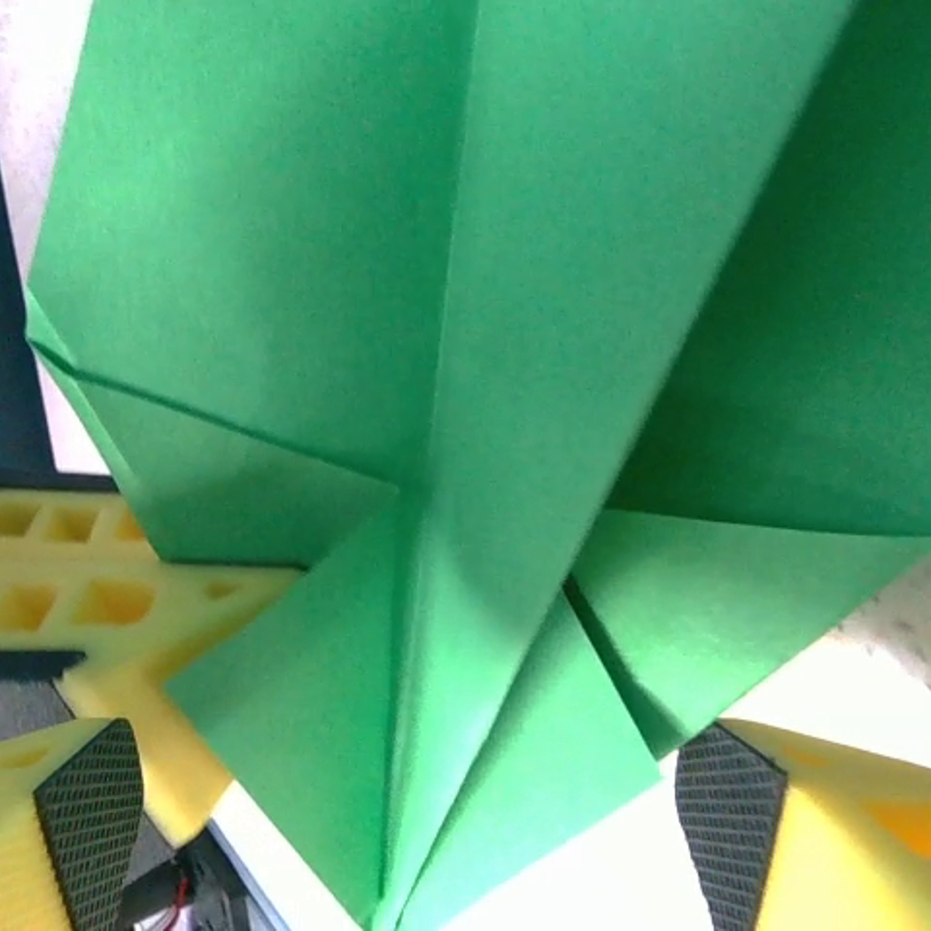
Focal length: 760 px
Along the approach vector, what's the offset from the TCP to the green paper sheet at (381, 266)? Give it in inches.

1.0in

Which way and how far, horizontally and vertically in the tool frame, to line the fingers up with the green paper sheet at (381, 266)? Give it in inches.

Left: 0.1in, up: 2.1in

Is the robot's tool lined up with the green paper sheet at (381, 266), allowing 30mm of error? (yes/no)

No

